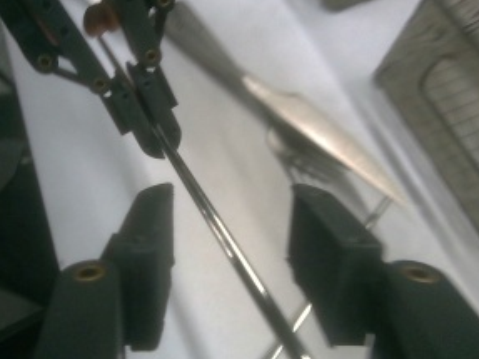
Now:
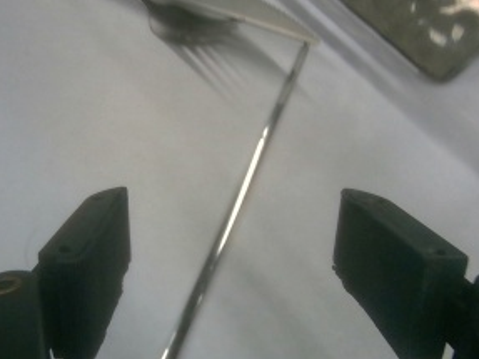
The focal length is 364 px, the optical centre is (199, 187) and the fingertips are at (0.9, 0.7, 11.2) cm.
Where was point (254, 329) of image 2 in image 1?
out of view
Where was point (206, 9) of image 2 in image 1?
[319, 142]
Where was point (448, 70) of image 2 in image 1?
out of view
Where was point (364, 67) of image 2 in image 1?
[437, 228]
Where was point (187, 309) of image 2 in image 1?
out of view
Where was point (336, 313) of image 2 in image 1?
out of view
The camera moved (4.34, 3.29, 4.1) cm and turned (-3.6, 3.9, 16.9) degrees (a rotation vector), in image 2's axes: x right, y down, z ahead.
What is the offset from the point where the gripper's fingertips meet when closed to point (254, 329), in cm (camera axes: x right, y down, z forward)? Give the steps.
Same point in image 1: out of view, so can't triangulate
Estimated depth ≈ 15.8 cm
Right of the camera = (x − centre x) × depth / focal length = (254 − 199) × 15.8 / 364 = 2.4 cm
Down from the camera = (y − centre y) × depth / focal length = (329 − 187) × 15.8 / 364 = 6.2 cm
From the fingertips = (right, down, depth) − fingertips = (2.4, 6.2, 15.8) − (0.9, 0.7, 11.2) = (1.5, 5.5, 4.6) cm
If I closed now, would that point be between the fingertips? no
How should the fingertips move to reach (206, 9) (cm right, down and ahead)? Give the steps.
Same point in image 1: (319, 142)
Lens distortion: small
Without the rotation = (319, 142) rotated by (3.6, -3.9, -16.9) degrees = (272, 91)
Disparity in y = 91 − 9 = 82 px
Pixels from centre = 91 − 187 = -96 px
Depth = (focal length × move down − pixels from centre × move ahead) / disparity = (364 × 3.29 − (-96) × 4.1) / 82 = (1197.56 − (-393.6)) / 82 = 1591.16 / 82 = 19.4 cm
Right of the camera = (x − centre x) × depth / focal length = (206 − 199) × 19.4 / 364 = 0.4 cm
Down from the camera = (y − centre y) × depth / focal length = (9 − 187) × 19.4 / 364 = -9.5 cm
From the fingertips = (right, down, depth) − fingertips = (0.4, -9.5, 19.4) − (0.9, 0.7, 11.2) = (-0.5, -10.2, 8.2) cm
If I closed now, would that point be between the fingertips? no
